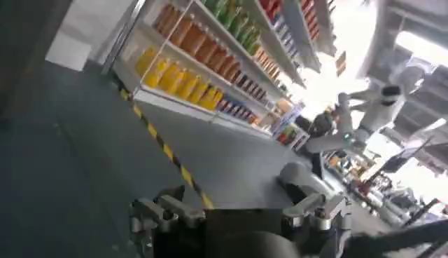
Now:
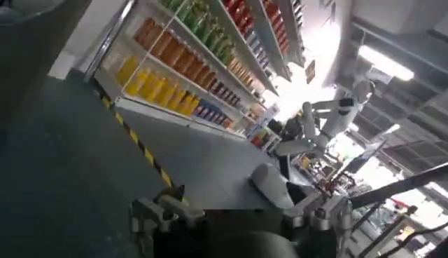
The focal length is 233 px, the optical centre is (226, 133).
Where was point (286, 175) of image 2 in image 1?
[319, 174]
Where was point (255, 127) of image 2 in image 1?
[281, 124]
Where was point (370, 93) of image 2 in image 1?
[421, 80]
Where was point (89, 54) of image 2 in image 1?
[107, 44]
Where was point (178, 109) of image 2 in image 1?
[200, 103]
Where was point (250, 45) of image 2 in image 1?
[277, 32]
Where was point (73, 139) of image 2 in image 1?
[84, 132]
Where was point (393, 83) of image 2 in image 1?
[437, 73]
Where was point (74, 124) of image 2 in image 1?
[87, 115]
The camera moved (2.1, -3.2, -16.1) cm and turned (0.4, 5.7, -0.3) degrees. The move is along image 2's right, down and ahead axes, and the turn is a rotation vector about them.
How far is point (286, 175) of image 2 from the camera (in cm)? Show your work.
In image 1: (319, 174)
Lens distortion: small
Without the rotation = (319, 174) rotated by (-0.4, -5.7, 0.3) degrees = (293, 175)
Shift in x = 293 − 286 = 7 px, too small to triangulate
Estimated depth ≈ 246.4 cm
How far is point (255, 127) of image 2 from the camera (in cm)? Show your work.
In image 1: (281, 124)
Lens distortion: small
Without the rotation = (281, 124) rotated by (-0.4, -5.7, 0.3) degrees = (257, 126)
Shift in x = 257 − 255 = 2 px, too small to triangulate
Estimated depth ≈ 456.0 cm
